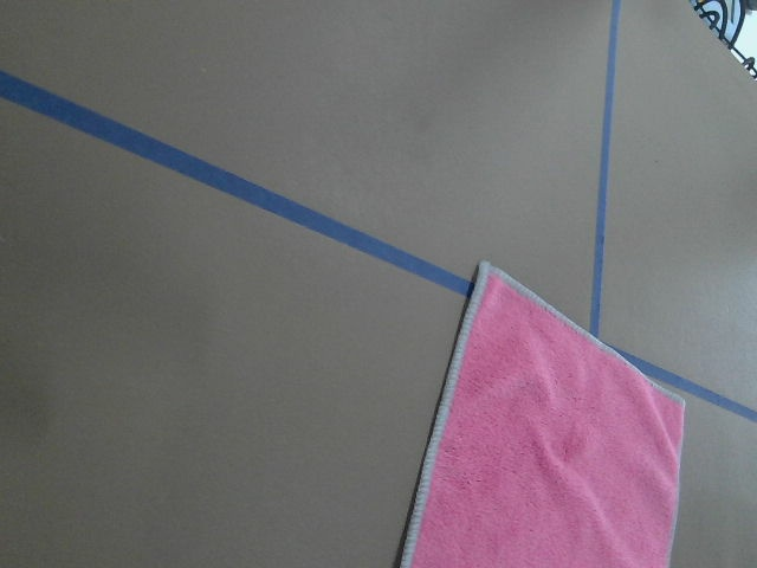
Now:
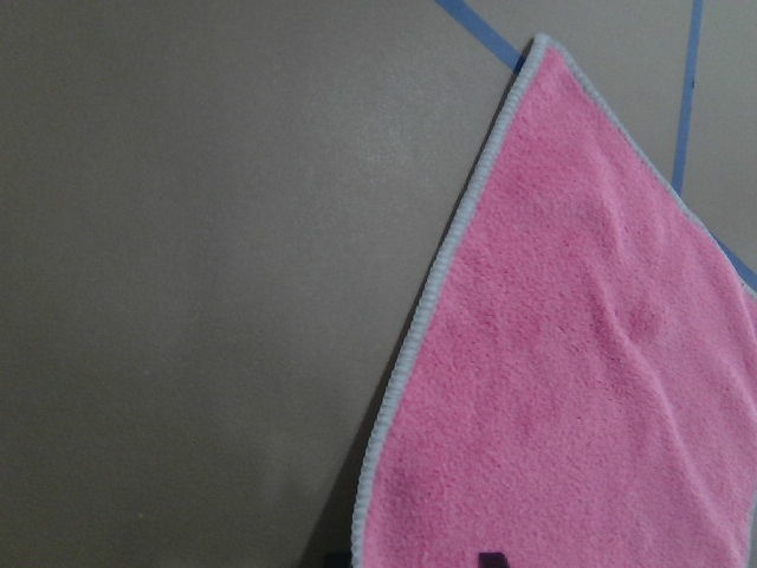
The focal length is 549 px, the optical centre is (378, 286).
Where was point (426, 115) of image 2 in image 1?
[410, 357]
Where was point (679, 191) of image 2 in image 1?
[596, 332]
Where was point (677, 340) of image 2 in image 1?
[600, 449]
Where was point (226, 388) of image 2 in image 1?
out of view
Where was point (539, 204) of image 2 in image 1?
[491, 390]
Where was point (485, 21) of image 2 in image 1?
[443, 270]
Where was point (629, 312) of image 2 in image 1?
[562, 442]
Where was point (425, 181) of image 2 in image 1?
[414, 403]
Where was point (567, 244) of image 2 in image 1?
[513, 410]
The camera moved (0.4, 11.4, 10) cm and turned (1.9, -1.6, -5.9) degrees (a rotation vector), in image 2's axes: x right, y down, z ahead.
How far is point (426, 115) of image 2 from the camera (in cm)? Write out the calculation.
Match in image 1: (410, 357)
Lens distortion: small
Without the rotation = (410, 357) rotated by (-1.9, 1.6, 5.9) degrees = (417, 379)
Disparity in y = 379 - 115 = 264 px
Pixels from centre = 379 - 286 = 93 px
Depth = (focal length × move down - pixels from centre × move ahead) / disparity = (549 × 11.4 - 93 × 10) / 264 = (6258.6 - 930) / 264 = 5328.6 / 264 = 20.2 cm
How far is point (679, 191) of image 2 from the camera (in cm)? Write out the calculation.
Match in image 1: (596, 332)
Lens distortion: small
Without the rotation = (596, 332) rotated by (-1.9, 1.6, 5.9) degrees = (608, 374)
Disparity in y = 374 - 191 = 183 px
Pixels from centre = 374 - 286 = 88 px
Depth = (focal length × move down - pixels from centre × move ahead) / disparity = (549 × 11.4 - 88 × 10) / 183 = (6258.6 - 880) / 183 = 5378.6 / 183 = 29.4 cm
